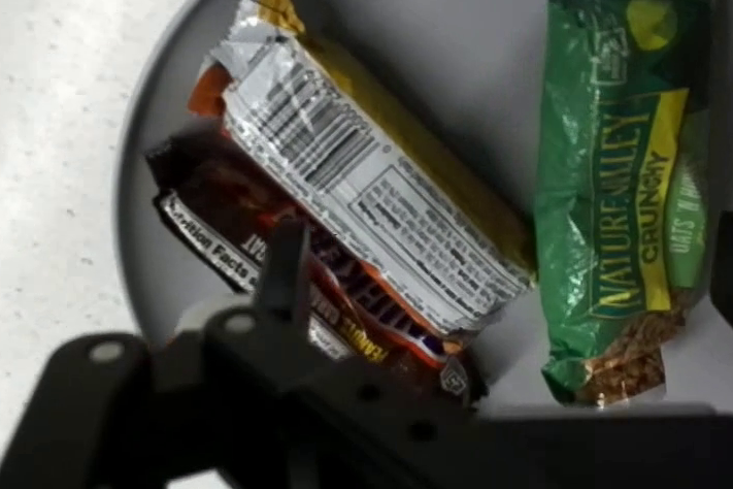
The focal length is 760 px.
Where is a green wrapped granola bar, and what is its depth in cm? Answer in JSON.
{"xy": [618, 160], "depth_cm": 18.3}
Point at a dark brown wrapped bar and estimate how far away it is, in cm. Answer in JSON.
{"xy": [221, 186], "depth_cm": 22.2}
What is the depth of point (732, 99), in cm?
20.9
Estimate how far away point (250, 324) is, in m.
0.12
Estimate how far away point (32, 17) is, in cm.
23.7
